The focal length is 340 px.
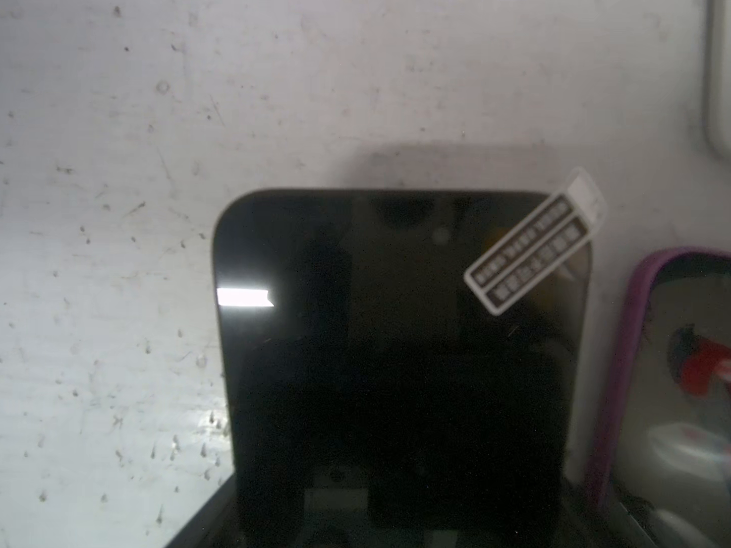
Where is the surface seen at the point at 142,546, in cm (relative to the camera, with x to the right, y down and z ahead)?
(-6.7, 7.7, 10.9)

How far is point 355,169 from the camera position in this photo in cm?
9.7

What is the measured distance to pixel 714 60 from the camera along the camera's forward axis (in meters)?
0.082

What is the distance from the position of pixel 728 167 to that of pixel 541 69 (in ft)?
0.185

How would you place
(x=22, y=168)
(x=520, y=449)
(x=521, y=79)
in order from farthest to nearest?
(x=22, y=168) > (x=521, y=79) > (x=520, y=449)

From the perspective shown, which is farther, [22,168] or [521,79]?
[22,168]

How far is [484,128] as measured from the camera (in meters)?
0.092

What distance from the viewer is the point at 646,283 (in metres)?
0.080

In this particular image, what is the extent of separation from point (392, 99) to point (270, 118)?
3.5 centimetres

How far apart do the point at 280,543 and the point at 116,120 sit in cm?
11.5

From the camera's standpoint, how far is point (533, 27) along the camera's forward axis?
89 millimetres

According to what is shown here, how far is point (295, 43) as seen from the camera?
0.098 metres

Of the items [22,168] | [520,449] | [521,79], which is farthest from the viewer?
[22,168]

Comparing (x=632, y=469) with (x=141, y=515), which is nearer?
(x=632, y=469)

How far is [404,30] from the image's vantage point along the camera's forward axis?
0.094 meters

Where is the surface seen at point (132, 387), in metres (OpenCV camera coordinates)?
(-0.069, 0.032, 0.108)

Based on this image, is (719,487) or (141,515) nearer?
(719,487)

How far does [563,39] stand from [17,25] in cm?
15.6

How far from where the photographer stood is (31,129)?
0.110 meters

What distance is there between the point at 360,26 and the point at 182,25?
51mm

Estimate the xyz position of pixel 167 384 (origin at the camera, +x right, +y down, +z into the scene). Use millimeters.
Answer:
(-58, 31, 107)

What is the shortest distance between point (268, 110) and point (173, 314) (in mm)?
62

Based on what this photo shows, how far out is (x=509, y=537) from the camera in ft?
0.235
